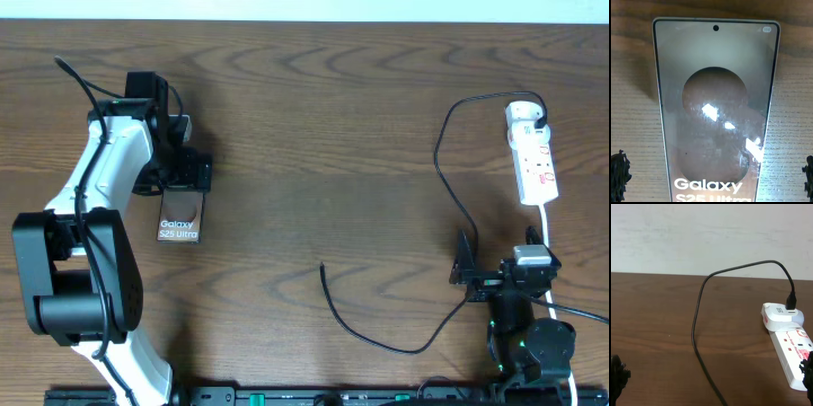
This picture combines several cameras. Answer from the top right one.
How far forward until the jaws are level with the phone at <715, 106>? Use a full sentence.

Projected onto the approach axis, the distance from the fingertips to the phone at <715, 106> comes to 1.7 in.

